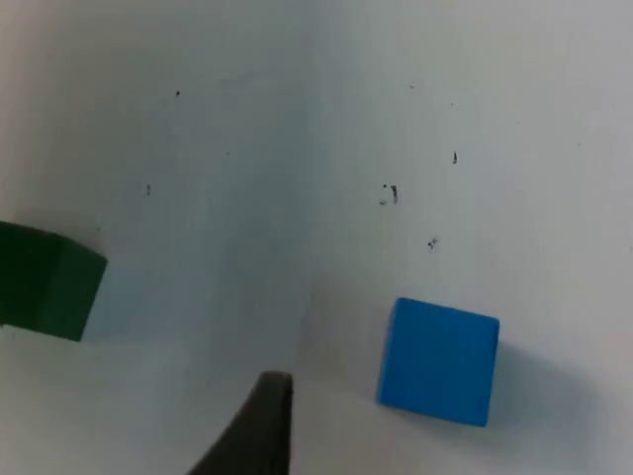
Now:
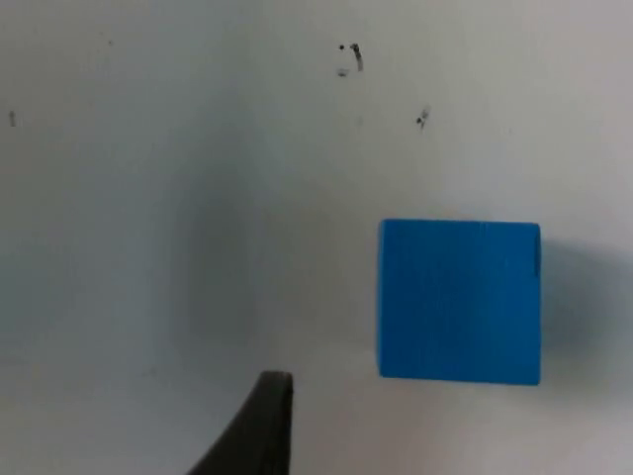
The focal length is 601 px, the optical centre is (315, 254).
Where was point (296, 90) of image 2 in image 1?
[349, 207]
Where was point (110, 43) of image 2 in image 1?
[228, 153]
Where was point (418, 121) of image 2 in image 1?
[429, 244]
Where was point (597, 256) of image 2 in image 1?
[540, 360]
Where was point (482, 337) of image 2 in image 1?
[451, 386]
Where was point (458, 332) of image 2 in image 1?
[436, 379]
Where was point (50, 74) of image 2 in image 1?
[183, 165]
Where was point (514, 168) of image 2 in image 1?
[490, 288]
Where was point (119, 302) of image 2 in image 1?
[193, 328]
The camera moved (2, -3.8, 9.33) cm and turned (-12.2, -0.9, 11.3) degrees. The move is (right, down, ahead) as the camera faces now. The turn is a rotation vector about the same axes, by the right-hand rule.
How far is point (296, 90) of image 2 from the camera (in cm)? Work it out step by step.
Match in image 1: (349, 207)
Lens distortion: small
Corrected for the turn = (349, 207) rotated by (12.2, 0.9, -11.3) degrees = (337, 68)
Disparity in x = 337 - 296 = 41 px
Pixels from centre = 337 - 315 = 22 px
Depth = (focal length × move right - pixels from centre × move ahead) / disparity = (601 × 2 - 22 × 9.33) / 41 = (1202 - 205.26) / 41 = 996.74 / 41 = 24.3 cm
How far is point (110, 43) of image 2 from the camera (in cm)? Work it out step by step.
Match in image 1: (228, 153)
Lens distortion: small
Corrected for the turn = (228, 153) rotated by (12.2, 0.9, -11.3) degrees = (201, 35)
Disparity in x = 201 - 110 = 91 px
Pixels from centre = 201 - 315 = -114 px
Depth = (focal length × move right - pixels from centre × move ahead) / disparity = (601 × 2 - (-114) × 9.33) / 91 = (1202 - (-1063.62)) / 91 = 2265.62 / 91 = 24.9 cm
